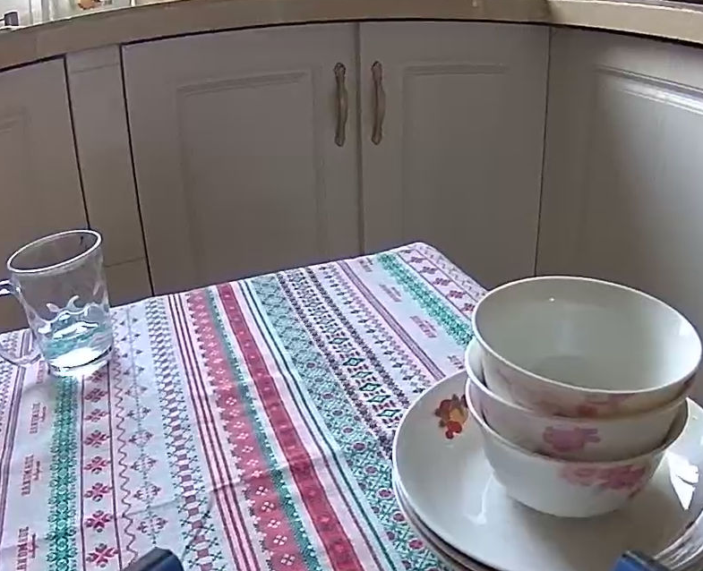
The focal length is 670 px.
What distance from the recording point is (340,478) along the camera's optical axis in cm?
38.3

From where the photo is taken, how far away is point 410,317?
1.855 feet

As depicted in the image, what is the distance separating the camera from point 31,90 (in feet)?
3.077

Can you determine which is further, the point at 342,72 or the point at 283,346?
the point at 342,72

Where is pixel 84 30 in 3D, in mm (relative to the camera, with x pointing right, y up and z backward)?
(-400, 395, -901)

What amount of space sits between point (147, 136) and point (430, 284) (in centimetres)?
62.7

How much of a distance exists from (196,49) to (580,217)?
74.5 cm

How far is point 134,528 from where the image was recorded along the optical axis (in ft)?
1.151

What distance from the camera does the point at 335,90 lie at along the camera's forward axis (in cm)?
111.1

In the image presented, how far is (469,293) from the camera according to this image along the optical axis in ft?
1.975

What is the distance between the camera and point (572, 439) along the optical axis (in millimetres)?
266

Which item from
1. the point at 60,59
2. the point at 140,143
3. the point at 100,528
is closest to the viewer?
the point at 100,528

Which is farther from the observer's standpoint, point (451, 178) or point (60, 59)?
point (451, 178)

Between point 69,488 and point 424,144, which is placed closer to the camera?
point 69,488

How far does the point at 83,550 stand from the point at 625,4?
998 mm

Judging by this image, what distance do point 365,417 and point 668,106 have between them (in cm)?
77.7

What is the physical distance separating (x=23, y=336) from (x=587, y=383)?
1.658ft

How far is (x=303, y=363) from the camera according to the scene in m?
0.505

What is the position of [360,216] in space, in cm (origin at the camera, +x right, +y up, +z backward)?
(1.5, 12.7, -121.3)

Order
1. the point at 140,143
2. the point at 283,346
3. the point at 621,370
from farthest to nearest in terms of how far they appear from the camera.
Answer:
the point at 140,143, the point at 283,346, the point at 621,370

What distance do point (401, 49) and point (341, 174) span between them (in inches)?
9.64

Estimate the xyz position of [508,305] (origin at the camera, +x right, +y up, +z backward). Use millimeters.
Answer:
(77, -9, -325)

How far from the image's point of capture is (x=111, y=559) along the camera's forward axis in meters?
0.329
